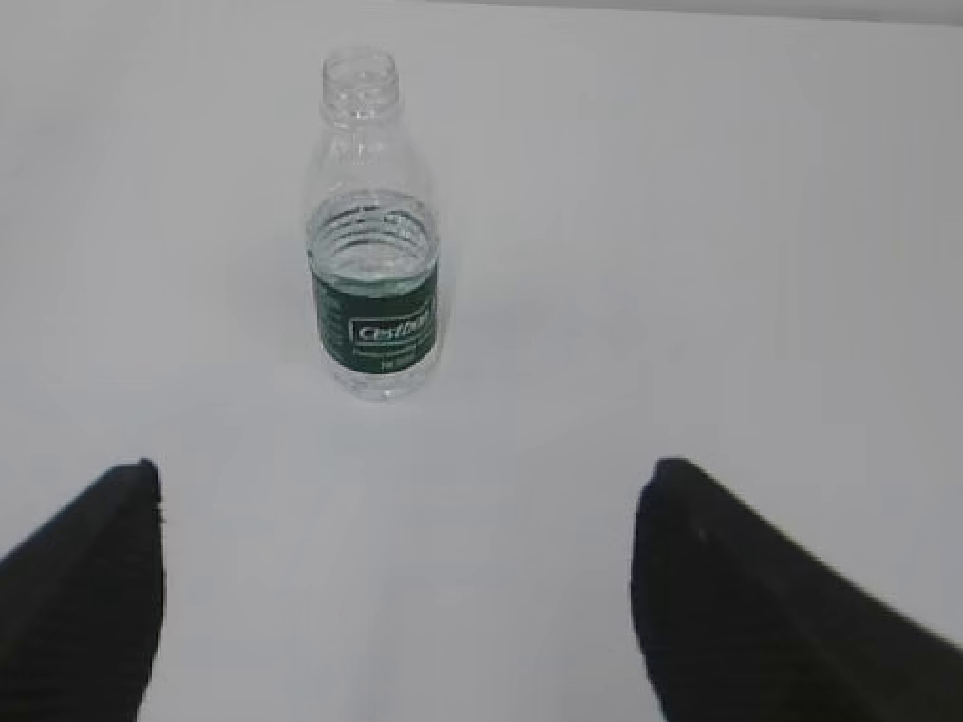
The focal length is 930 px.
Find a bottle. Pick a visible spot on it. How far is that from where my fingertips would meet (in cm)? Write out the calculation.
Where the fingertips would meet: pixel (390, 494), depth ≈ 12.1 cm
Bottle: pixel (373, 228), depth ≈ 39.0 cm
Ahead = object depth - fingertip depth = 39.0 - 12.1 = 26.9 cm
Right of the fingertips ≈ -1.0 cm
Down from the fingertips ≈ -5.5 cm
Total distance = √(ahead² + right² + down²) = √(26.9² + (-1.0)² + (-5.5)²) = 27.5 cm
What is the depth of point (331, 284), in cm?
40.6
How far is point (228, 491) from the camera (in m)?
0.428
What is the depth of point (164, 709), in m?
0.364
